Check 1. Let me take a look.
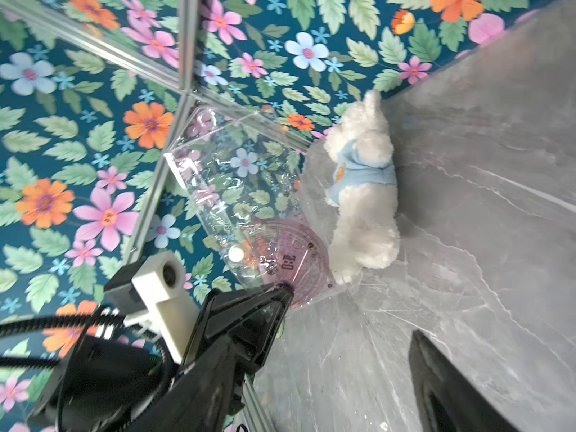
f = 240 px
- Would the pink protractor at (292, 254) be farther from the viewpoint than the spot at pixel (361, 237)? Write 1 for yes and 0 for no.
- 0
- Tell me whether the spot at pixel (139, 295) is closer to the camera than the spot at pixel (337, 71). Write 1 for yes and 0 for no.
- 1
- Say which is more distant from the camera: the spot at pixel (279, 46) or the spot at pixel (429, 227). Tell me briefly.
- It would be the spot at pixel (279, 46).
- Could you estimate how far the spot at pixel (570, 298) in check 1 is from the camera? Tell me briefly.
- Approximately 18.5cm.
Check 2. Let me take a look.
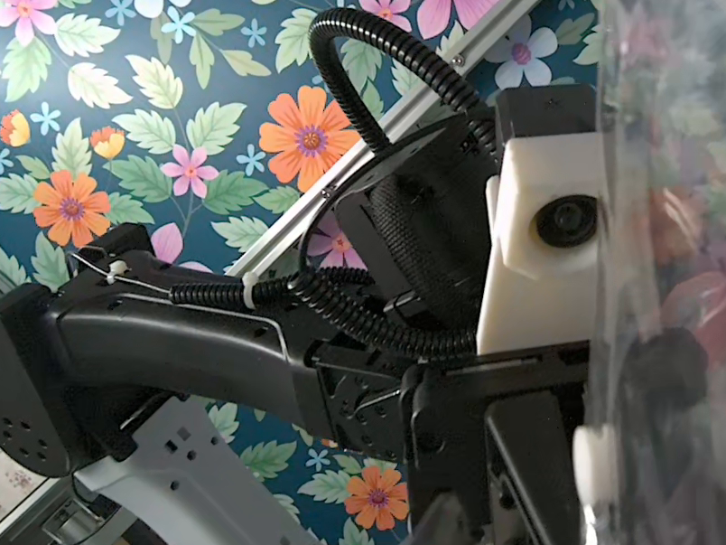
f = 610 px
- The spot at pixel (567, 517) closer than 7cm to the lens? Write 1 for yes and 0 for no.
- 0
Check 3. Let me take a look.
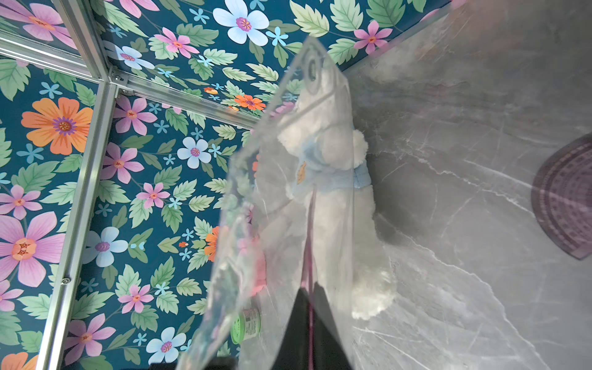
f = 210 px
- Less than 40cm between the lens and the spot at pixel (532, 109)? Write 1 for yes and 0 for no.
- 1
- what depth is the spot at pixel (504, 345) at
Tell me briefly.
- It's about 17.9cm away.
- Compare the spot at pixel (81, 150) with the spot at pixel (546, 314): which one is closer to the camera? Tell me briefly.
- the spot at pixel (546, 314)
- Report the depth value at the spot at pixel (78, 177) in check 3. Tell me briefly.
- 47.8cm from the camera.
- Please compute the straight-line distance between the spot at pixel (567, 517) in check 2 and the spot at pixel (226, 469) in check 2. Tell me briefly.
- Around 39.0cm.
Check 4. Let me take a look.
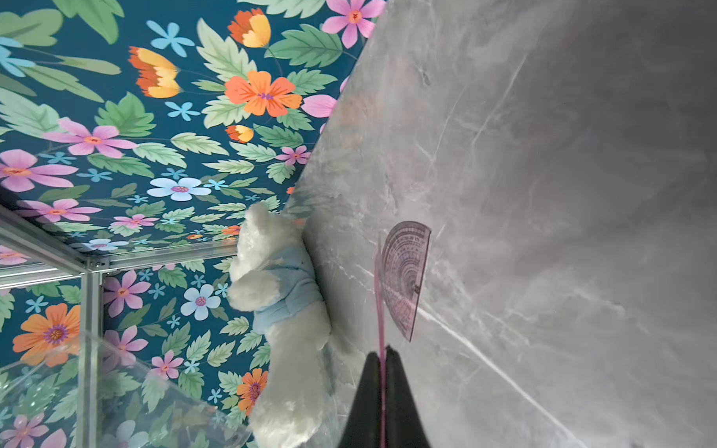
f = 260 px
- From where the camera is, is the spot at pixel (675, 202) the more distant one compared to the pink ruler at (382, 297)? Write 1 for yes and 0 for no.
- 0
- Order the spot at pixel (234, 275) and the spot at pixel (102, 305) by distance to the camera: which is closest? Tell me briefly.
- It looks like the spot at pixel (234, 275) is nearer.
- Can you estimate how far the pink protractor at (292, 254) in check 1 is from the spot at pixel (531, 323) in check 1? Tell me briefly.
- About 23.4cm, straight-line.
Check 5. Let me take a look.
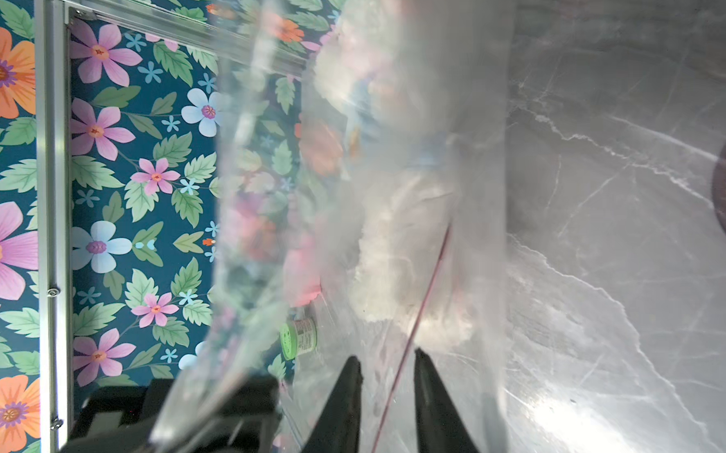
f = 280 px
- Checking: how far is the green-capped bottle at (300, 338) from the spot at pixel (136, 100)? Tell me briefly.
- Looks like 51.4cm.
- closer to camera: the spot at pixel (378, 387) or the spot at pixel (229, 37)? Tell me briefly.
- Going with the spot at pixel (378, 387).
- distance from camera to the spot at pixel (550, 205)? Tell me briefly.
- It's roughly 19.9cm from the lens.
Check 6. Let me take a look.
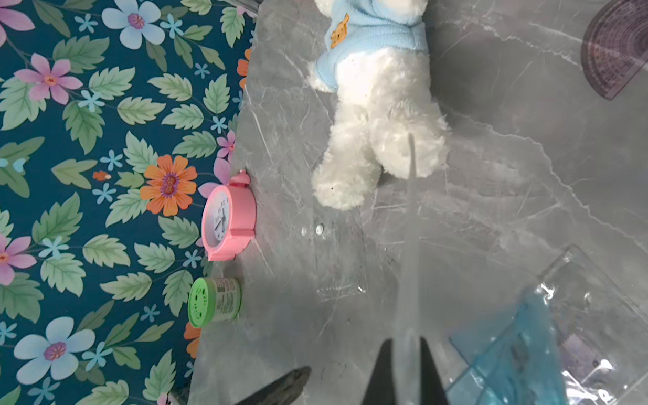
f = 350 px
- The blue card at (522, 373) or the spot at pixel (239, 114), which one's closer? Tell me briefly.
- Pretty sure it's the blue card at (522, 373).
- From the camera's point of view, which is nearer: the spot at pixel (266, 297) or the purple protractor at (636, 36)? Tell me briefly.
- I'd say the purple protractor at (636, 36).
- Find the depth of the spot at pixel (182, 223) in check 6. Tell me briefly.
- Estimated at 75.7cm.
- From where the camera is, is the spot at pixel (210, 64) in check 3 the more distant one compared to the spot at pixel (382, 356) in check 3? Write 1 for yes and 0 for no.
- 1
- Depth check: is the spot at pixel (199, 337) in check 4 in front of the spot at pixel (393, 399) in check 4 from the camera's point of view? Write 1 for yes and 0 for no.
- 0
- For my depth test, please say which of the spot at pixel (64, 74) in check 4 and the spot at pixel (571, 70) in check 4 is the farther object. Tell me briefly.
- The spot at pixel (64, 74) in check 4 is deeper.
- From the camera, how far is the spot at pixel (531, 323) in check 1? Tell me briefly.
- 20.6cm, roughly.
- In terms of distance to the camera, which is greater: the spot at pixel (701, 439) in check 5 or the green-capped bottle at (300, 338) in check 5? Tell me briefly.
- That's the green-capped bottle at (300, 338) in check 5.
